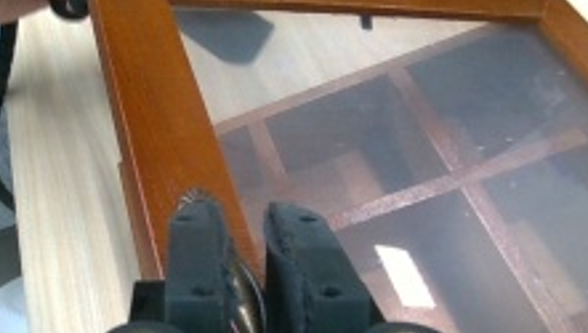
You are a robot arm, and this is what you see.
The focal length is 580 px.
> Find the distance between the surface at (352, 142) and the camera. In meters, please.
0.20 m.
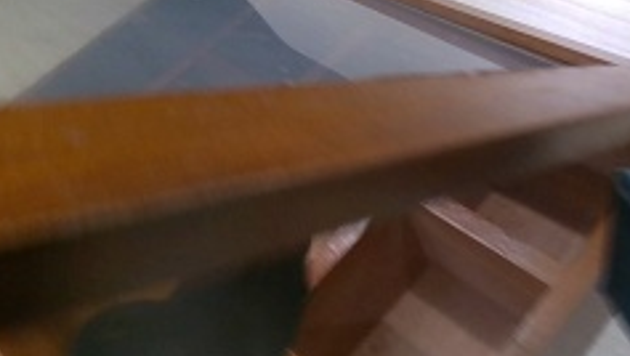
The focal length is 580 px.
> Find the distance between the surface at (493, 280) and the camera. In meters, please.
0.18 m.
